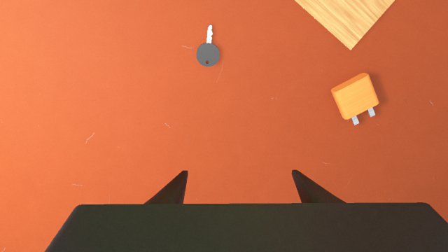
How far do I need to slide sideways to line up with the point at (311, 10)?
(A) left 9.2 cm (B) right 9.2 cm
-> (B)
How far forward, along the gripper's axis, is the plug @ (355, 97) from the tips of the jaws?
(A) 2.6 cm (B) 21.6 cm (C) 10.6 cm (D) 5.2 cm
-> (B)
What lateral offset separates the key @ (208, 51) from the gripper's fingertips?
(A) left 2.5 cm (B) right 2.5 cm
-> (A)
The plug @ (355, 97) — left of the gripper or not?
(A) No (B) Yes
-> (A)
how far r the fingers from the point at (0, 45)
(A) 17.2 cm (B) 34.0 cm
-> (B)
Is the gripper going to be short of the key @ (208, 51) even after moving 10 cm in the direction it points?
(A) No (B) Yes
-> (B)
